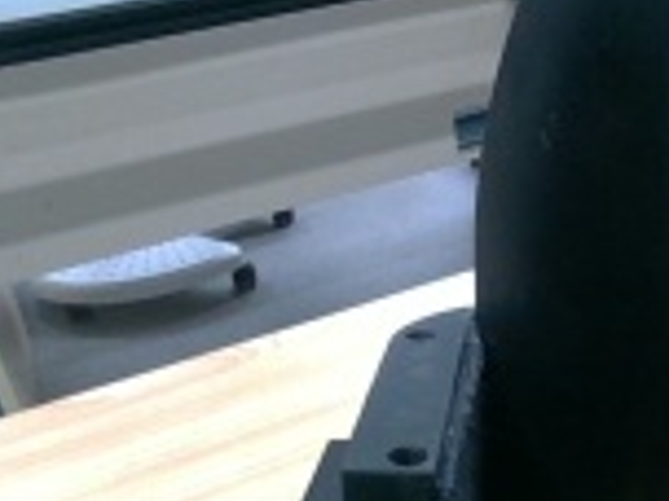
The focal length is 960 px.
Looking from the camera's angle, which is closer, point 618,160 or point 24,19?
point 618,160

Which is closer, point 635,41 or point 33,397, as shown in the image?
point 635,41

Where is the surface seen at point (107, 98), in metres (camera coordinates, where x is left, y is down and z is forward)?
(0.311, -0.213, 1.480)

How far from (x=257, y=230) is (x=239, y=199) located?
0.719 meters

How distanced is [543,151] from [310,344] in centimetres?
48.7

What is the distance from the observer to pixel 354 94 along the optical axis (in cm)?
161.7

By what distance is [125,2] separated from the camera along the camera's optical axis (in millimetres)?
1139

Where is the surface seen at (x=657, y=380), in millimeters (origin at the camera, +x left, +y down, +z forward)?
(-26, 10, 74)

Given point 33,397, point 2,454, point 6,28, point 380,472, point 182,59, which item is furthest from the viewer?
point 33,397

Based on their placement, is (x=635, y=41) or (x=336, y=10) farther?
(x=336, y=10)

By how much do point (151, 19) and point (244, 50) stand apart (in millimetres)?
392

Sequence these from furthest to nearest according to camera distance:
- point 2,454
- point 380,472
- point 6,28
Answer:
point 6,28 > point 2,454 > point 380,472

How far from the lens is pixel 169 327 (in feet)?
6.458

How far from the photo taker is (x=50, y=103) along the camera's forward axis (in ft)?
4.773

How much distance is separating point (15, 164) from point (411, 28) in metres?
0.633

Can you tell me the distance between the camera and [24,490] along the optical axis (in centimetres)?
48.7

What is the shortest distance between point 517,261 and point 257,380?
0.460m

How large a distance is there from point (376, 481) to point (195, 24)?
3.702 feet

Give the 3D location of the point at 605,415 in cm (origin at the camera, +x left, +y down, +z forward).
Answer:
(-2.3, 1.4, 7.9)

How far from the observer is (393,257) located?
6.853 feet

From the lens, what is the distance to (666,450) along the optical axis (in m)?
0.075

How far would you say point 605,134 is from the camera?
7.9 cm

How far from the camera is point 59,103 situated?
57.38 inches
